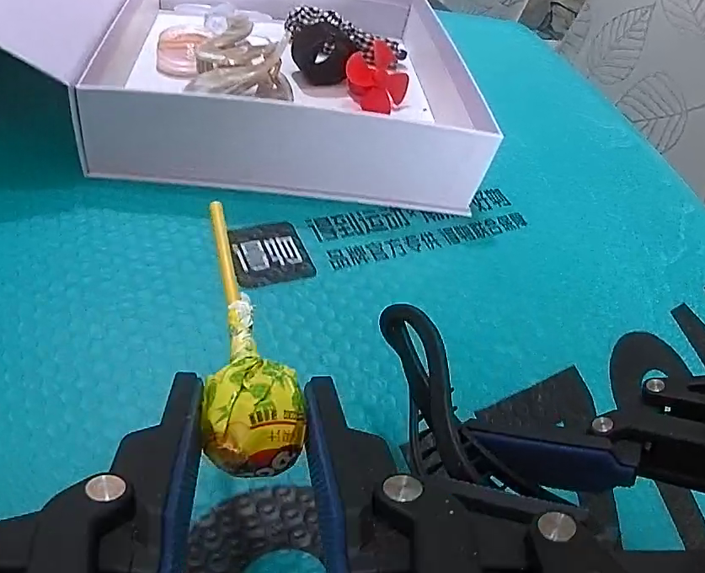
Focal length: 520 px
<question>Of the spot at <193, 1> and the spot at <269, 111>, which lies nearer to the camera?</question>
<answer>the spot at <269, 111></answer>
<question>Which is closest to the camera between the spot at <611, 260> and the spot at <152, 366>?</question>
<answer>the spot at <152, 366></answer>
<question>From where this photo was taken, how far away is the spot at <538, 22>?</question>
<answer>about 1.844 m</answer>
